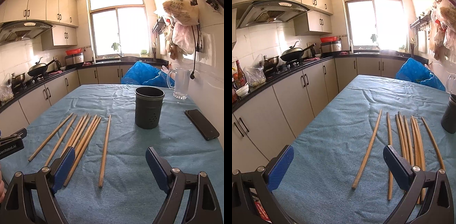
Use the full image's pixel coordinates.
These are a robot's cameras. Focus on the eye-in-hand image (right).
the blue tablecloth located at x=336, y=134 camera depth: 0.249 m.
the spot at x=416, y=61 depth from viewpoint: 0.642 m.
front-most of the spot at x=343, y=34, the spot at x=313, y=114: The spot at x=313, y=114.
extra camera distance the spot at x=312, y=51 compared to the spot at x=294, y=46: 0.523 m.
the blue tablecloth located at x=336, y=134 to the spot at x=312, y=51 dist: 1.782 m.
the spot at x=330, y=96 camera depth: 1.626 m.
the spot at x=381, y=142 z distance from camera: 0.221 m.
